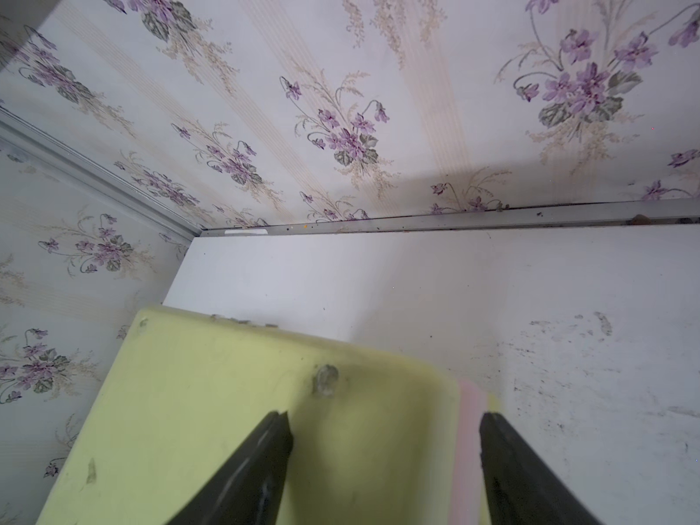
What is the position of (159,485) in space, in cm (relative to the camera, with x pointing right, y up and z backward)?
(-7.6, -8.4, -12.8)

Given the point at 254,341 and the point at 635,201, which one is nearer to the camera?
the point at 254,341

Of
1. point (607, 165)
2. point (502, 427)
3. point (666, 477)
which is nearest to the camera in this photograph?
point (502, 427)

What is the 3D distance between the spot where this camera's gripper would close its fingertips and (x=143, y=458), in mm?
115

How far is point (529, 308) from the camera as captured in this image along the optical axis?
0.280 meters

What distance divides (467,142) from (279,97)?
0.206m

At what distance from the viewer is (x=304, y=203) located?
494 millimetres

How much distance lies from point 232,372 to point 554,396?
0.264 meters

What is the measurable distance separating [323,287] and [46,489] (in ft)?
1.991

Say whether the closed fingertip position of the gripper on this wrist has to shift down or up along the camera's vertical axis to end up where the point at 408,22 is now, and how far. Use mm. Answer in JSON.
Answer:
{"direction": "up", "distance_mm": 225}

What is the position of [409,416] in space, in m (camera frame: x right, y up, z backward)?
(0.017, -0.041, -0.082)

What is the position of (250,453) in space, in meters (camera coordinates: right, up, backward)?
(-0.025, -0.046, -0.080)

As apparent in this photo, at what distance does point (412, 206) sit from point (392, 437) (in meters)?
0.357

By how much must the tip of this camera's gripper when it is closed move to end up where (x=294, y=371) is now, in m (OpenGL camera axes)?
(-0.030, 0.013, -0.015)

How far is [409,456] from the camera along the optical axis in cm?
7.8

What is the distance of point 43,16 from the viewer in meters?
0.334

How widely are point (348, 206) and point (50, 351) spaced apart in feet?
1.895

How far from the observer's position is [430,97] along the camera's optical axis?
27.0cm

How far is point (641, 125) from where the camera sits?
0.228 m

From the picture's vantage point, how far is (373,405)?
8.9cm

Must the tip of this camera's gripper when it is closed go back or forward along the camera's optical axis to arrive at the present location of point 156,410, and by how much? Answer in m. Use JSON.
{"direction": "forward", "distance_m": 0.054}

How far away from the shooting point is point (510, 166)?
0.304 metres

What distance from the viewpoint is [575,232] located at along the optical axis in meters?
0.284

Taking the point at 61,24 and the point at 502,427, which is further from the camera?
the point at 61,24

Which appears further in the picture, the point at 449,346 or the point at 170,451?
the point at 449,346

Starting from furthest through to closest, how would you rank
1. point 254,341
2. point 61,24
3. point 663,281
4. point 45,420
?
1. point 45,420
2. point 61,24
3. point 663,281
4. point 254,341

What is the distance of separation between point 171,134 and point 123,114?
63mm
